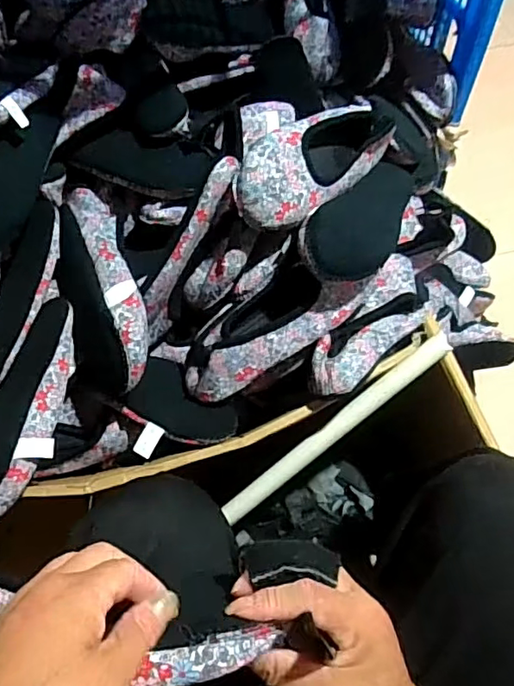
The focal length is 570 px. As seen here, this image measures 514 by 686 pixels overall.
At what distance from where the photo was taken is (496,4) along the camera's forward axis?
0.740 metres

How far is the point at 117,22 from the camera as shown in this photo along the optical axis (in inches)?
29.66

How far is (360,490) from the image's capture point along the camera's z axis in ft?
2.609

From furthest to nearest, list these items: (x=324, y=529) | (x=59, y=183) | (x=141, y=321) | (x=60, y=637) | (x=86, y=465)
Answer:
1. (x=324, y=529)
2. (x=59, y=183)
3. (x=86, y=465)
4. (x=141, y=321)
5. (x=60, y=637)

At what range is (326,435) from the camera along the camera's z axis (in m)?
0.680

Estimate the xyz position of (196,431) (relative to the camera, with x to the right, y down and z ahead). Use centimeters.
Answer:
(-6.8, 9.7, 62.8)

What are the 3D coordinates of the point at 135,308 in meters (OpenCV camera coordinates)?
(-0.128, -0.037, 0.596)

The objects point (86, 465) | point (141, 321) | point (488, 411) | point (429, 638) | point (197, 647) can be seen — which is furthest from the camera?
point (488, 411)

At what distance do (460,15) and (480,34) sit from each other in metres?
0.047

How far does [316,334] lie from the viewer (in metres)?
0.637

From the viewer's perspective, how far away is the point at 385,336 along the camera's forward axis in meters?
0.651

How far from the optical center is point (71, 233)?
0.673 m

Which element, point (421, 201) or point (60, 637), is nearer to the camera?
point (60, 637)

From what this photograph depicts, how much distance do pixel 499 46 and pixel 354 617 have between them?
1749 millimetres

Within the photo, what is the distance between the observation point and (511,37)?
5.309 feet

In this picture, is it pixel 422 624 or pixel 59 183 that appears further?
pixel 59 183

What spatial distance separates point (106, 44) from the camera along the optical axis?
0.771m

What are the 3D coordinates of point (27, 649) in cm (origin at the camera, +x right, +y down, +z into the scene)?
(-10.5, 14.0, 25.7)

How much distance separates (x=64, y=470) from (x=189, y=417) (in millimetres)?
163

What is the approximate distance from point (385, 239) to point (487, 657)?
16.02 inches

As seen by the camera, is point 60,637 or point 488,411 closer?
point 60,637

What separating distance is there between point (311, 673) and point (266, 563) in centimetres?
6.2

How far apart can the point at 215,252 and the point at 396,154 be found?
308 millimetres
